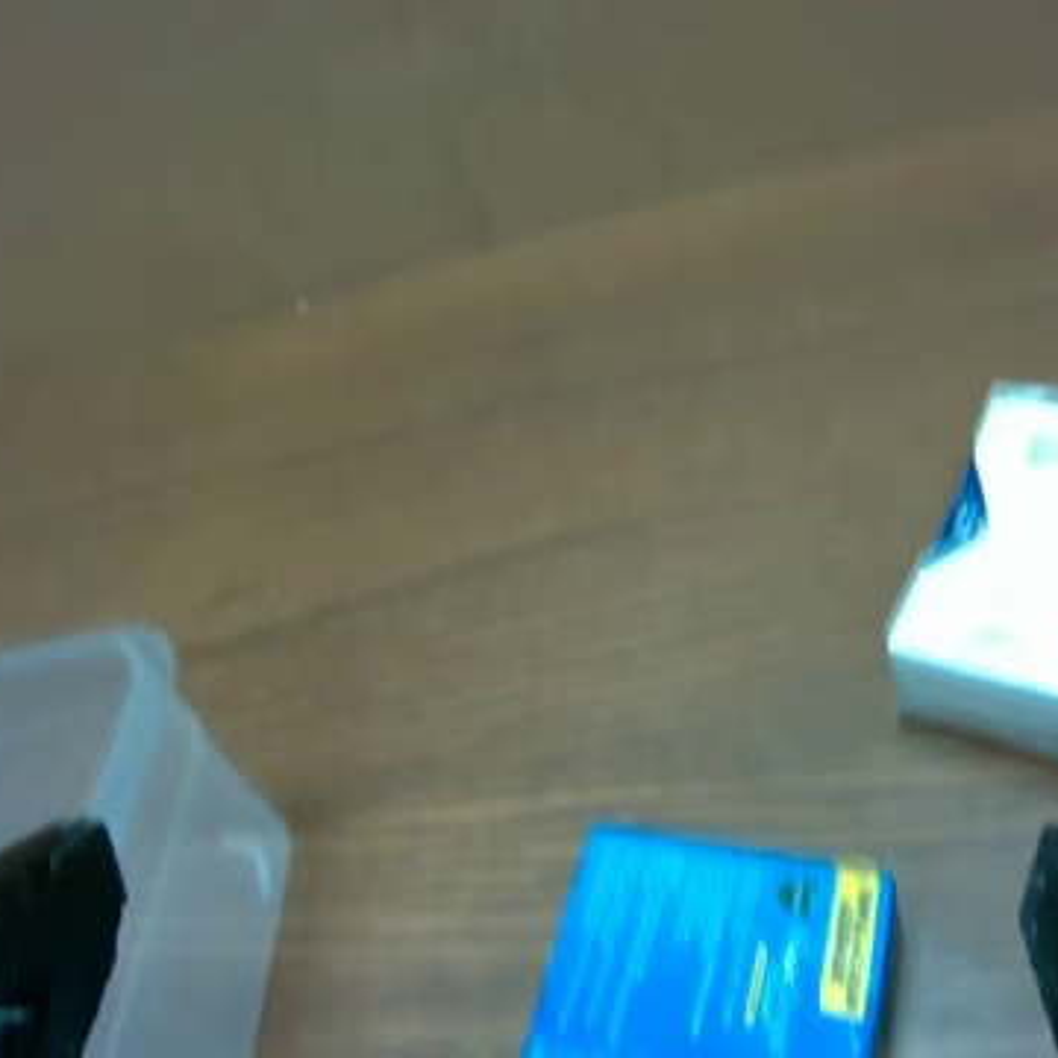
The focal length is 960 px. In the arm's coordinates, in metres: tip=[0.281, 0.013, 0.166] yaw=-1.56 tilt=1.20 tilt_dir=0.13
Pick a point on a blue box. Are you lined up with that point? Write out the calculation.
Blue box: at (727, 941)
Where the gripper would land if it went straight down: below the picture
Offset right in the picture ~ -0.002 m
Offset up in the picture ~ 0.046 m
Picture right, in the arm's axes = (cos(yaw), sin(yaw)) = (cos(-1.56), sin(-1.56)) = (0.011, -1.000)
Picture up, in the arm's axes = (-sin(yaw), cos(yaw)) = (1.000, 0.011)
Move = offset right * picture right + offset up * picture up = -0.002 * (0.011, -1.000) + 0.046 * (1.000, 0.011) = (0.046, 0.003) m
New position = tip + move = (0.281, 0.013) + (0.046, 0.003) = (0.327, 0.016) m
Length of the move = sqrt(0.046**2 + 0.003**2) = 0.046 m
Lined up (within 0.02 m)? 0.046 >= 0.02, so no
